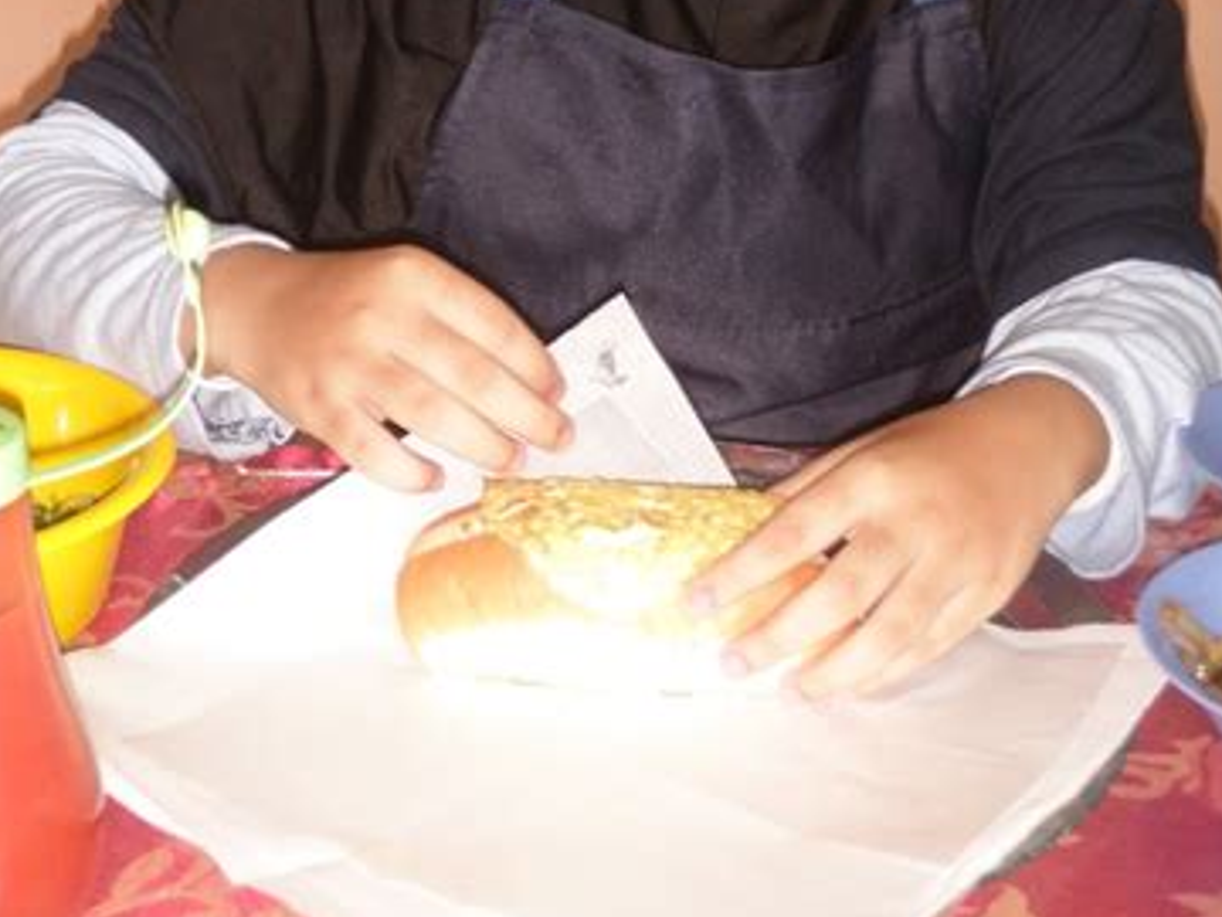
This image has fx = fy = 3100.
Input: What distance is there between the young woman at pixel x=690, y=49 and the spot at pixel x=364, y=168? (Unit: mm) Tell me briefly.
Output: About 164 millimeters.
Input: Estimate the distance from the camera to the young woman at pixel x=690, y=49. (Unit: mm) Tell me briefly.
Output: Looks like 1461 millimeters.
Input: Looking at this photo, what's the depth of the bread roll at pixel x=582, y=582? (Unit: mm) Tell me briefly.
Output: 1112 millimeters.
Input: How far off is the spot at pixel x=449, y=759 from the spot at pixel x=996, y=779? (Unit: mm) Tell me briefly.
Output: 182 millimeters
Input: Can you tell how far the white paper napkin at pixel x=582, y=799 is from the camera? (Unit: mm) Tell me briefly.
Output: Roughly 1021 millimeters.
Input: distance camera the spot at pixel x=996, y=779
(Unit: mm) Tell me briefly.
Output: Looks like 1028 millimeters.
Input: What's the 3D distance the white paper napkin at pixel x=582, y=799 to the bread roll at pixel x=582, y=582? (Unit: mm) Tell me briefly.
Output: Roughly 106 millimeters in a straight line.
